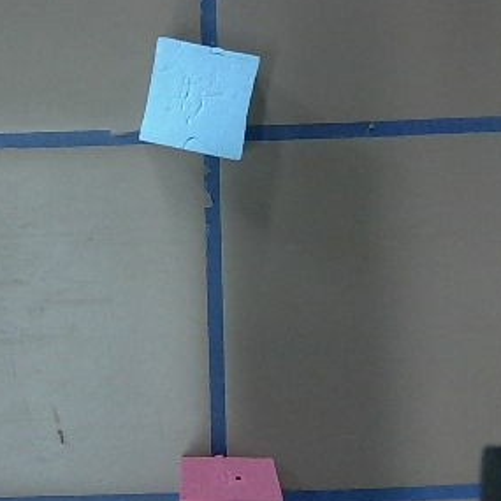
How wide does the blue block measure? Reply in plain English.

The blue block: about 5.7 cm.

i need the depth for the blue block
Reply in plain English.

I'd estimate 46.1 cm.

